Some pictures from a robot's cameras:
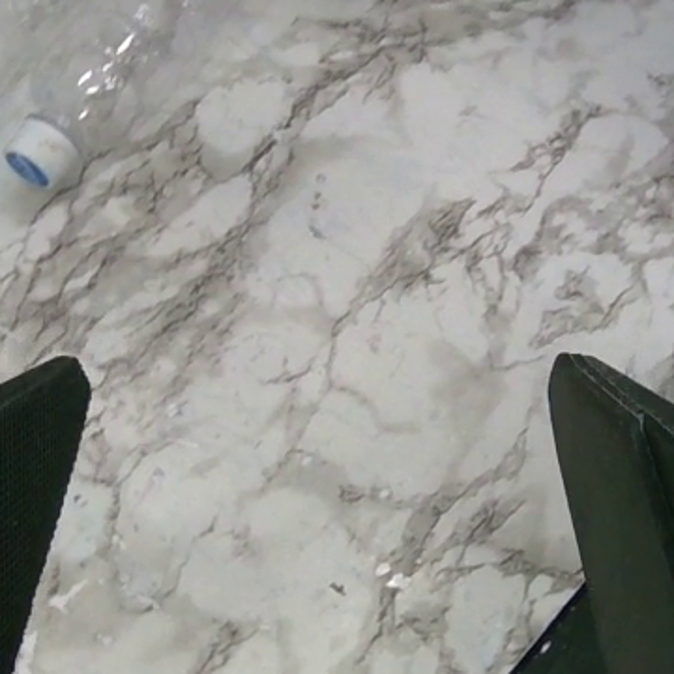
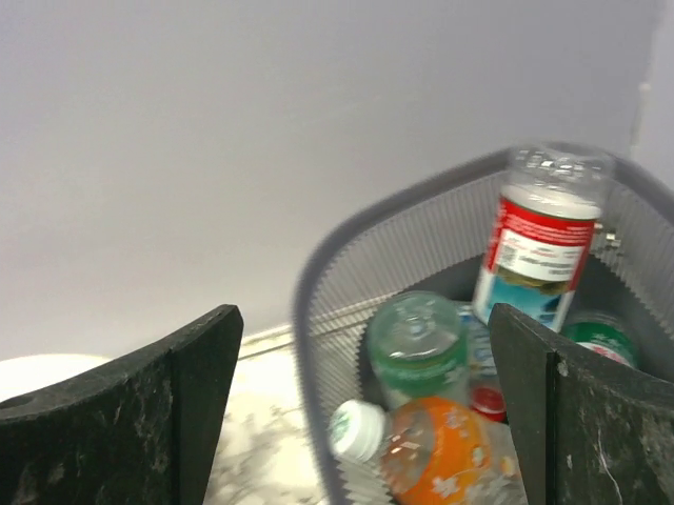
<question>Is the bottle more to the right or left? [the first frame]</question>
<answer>Left</answer>
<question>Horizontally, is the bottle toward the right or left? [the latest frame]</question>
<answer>Right</answer>
